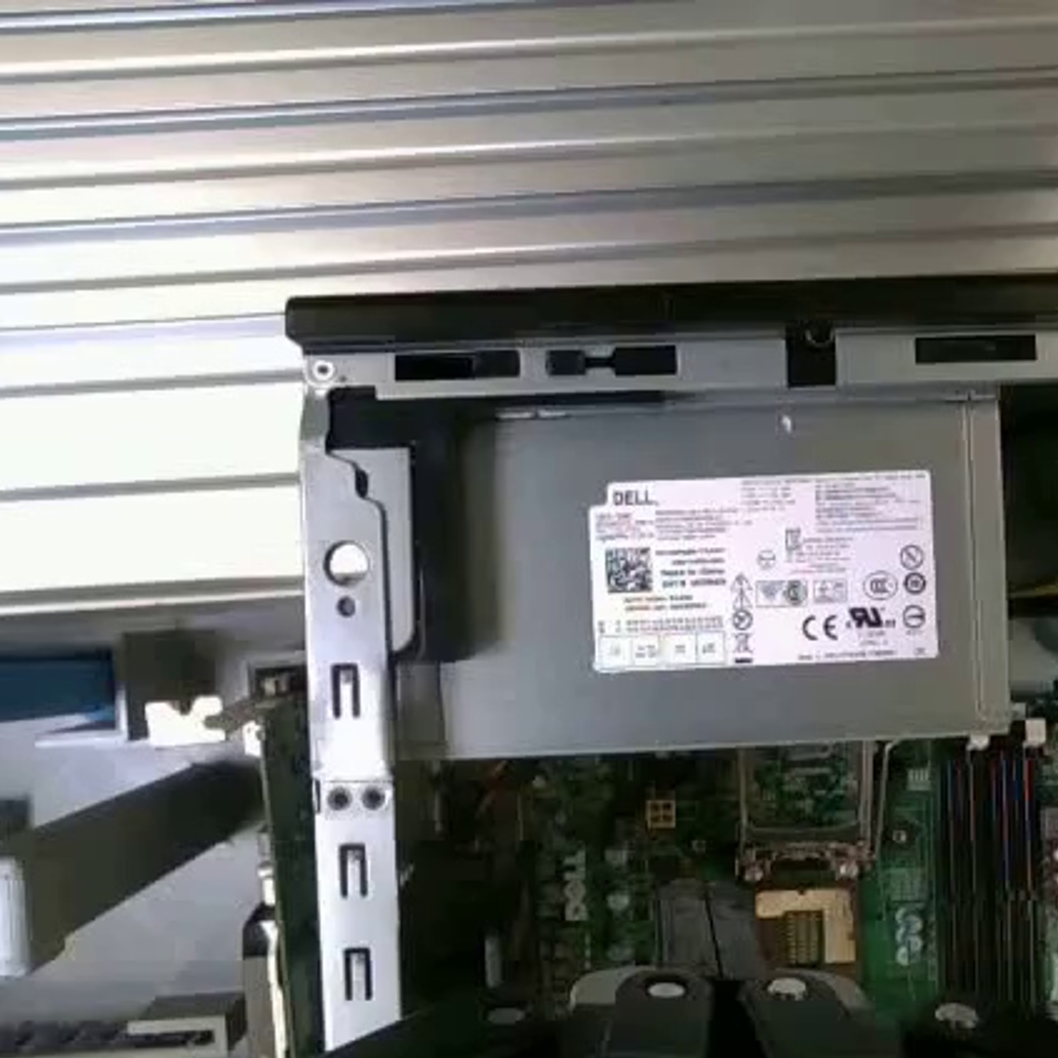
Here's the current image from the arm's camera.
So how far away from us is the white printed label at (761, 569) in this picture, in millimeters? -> 223 millimeters
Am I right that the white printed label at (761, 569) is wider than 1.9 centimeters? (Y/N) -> Y
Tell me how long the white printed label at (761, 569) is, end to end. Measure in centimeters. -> 7.7 centimeters
